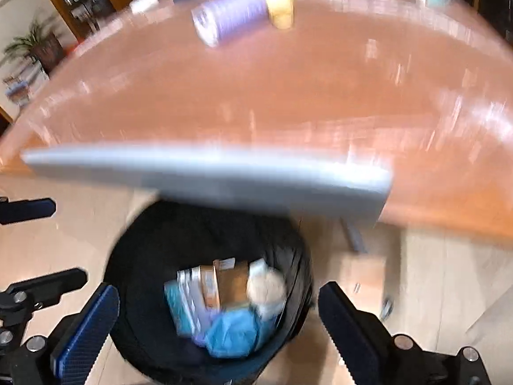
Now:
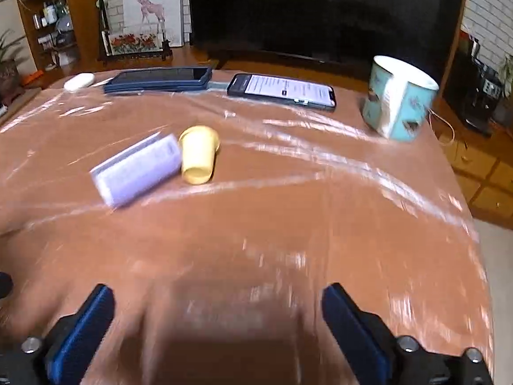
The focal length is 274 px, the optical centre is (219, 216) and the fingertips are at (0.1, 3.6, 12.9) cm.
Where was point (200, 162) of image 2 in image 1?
[282, 4]
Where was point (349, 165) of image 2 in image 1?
[399, 13]
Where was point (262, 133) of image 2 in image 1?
[324, 0]
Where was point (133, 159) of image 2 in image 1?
[229, 2]
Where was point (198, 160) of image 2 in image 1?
[280, 3]
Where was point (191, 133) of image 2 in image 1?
out of view
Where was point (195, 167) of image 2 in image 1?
[279, 9]
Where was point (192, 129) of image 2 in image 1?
out of view
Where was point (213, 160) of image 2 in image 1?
[292, 7]
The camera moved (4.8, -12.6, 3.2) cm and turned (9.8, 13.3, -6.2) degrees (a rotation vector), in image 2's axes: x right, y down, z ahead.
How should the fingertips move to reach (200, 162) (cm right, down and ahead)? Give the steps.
Same point in image 1: (282, 4)
Lens distortion: too large to triangulate
Depth by eye ≈ 22.8 cm
Right of the camera = (x - centre x) · depth / focal length = (200 - 219) · 22.8 / 274 = -1.6 cm
Down from the camera = (y - centre y) · depth / focal length = (162 - 216) · 22.8 / 274 = -4.5 cm
Offset = (right, down, depth) - fingertips = (-1.6, -4.5, 22.8) - (0.1, 3.6, 12.9) = (-1.7, -8.1, 9.9) cm
Is that point where the fingertips would close? no
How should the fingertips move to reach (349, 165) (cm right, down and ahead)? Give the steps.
Same point in image 1: (399, 13)
Lens distortion: too large to triangulate
Depth by eye ≈ 25.3 cm
Right of the camera ≈ 13.1 cm
Down from the camera ≈ -5.1 cm
Offset = (right, down, depth) - fingertips = (13.1, -5.1, 25.3) - (0.1, 3.6, 12.9) = (13.0, -8.7, 12.4) cm
Is that point where the fingertips would close? no
